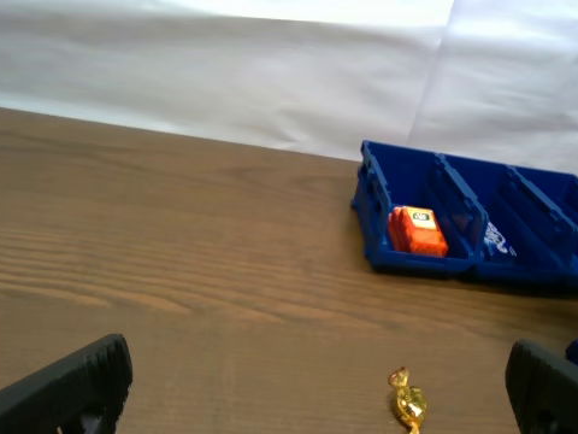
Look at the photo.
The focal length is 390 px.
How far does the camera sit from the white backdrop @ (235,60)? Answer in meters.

0.545 meters

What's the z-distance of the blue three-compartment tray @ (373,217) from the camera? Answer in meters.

0.407 meters

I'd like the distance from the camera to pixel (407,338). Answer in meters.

0.328 meters

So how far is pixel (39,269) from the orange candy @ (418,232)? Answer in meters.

0.343 meters

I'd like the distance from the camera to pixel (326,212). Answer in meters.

0.481 meters

